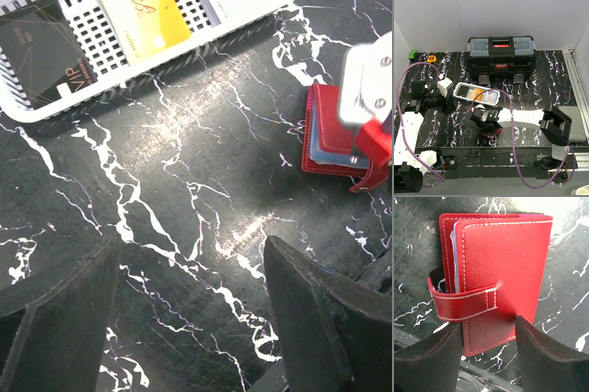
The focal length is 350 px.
Query: Sideways distance, fingertips to the black card near 40,51?
Result: left: 12.5 cm
Query: What distance lies between the orange card near 145,20 and the tips of the gripper?
Result: 22.4 cm
Query: tcp to the black card near 40,51 along the approach axis, how far
Result: 19.5 cm
